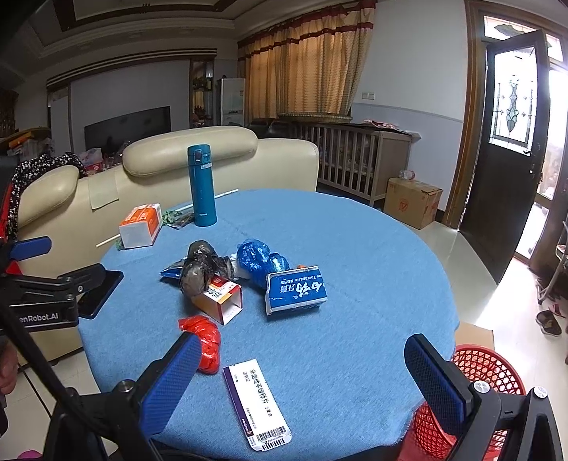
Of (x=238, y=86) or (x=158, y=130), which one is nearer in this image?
(x=158, y=130)

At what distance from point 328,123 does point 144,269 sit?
2214 millimetres

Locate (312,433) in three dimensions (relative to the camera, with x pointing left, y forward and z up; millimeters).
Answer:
(-27, 195, -217)

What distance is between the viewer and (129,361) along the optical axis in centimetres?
26.7

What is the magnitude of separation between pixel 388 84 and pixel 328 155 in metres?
1.143

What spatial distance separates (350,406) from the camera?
0.222 meters

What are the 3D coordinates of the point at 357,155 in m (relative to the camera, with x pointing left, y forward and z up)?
(-0.659, 2.113, 0.708)

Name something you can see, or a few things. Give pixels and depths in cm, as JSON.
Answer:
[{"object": "flat white-purple box", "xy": [255, 403], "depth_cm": 21.3}, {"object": "red basket", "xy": [484, 373], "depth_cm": 29.5}, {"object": "cardboard box", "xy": [413, 200], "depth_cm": 199.6}]

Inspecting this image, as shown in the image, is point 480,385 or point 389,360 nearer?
point 480,385

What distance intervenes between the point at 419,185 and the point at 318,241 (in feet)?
6.391

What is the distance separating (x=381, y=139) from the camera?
6.125ft

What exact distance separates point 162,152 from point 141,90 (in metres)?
3.908

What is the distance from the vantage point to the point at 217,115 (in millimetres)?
4218

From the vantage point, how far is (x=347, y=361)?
0.928ft

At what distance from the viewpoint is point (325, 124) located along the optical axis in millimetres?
2264

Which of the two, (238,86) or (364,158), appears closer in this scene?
(364,158)

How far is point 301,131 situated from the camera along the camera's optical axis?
2591mm

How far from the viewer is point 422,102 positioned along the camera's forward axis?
198.0 cm
